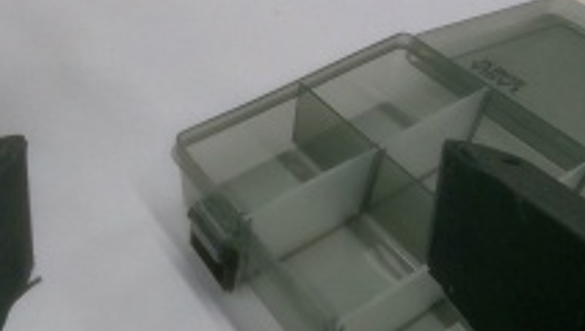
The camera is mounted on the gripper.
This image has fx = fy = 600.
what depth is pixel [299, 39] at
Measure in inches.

14.0 in

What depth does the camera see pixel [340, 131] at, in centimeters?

25.7 cm

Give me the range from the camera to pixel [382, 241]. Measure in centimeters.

26.2 cm

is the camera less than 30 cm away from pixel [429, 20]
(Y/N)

N

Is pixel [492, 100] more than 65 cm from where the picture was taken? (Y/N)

N

